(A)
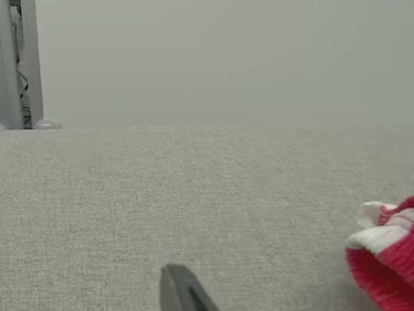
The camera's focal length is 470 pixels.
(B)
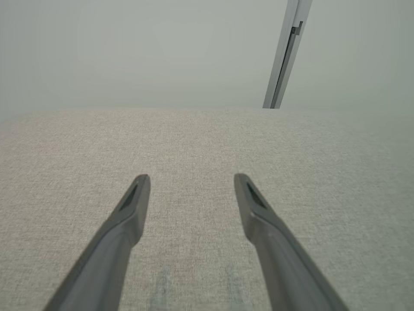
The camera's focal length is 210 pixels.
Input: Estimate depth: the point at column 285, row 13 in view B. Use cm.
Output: About 54.5 centimeters
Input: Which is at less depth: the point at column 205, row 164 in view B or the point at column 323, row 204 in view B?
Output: The point at column 323, row 204 in view B
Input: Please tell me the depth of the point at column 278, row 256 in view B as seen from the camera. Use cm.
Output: About 6.3 centimeters
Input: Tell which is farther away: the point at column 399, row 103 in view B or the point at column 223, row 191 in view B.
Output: The point at column 399, row 103 in view B
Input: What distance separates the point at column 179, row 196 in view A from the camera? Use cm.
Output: About 28.5 centimeters
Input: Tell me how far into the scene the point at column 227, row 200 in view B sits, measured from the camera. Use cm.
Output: About 20.7 centimeters
